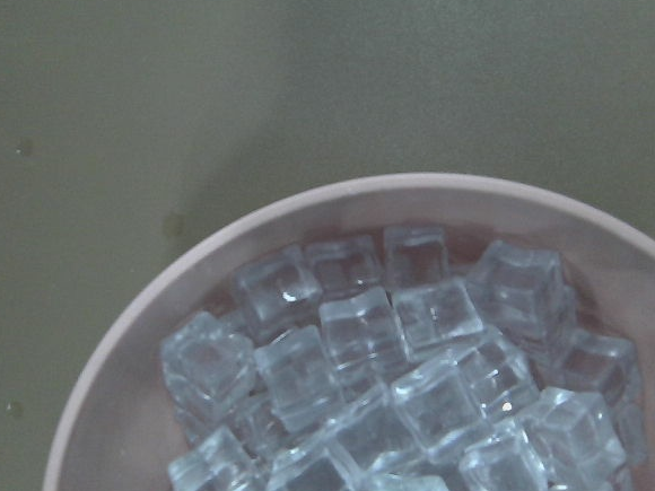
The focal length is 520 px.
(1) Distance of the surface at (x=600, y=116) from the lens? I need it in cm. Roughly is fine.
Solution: About 22 cm.
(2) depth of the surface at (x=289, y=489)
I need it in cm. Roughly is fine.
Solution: About 16 cm.
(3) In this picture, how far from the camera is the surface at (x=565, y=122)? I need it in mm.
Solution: About 221 mm.
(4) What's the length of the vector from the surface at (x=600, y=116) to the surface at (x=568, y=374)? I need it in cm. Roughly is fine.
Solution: About 11 cm.
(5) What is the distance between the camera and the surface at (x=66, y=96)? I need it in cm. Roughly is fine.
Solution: About 23 cm.
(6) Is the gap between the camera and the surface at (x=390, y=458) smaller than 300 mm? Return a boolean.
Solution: True
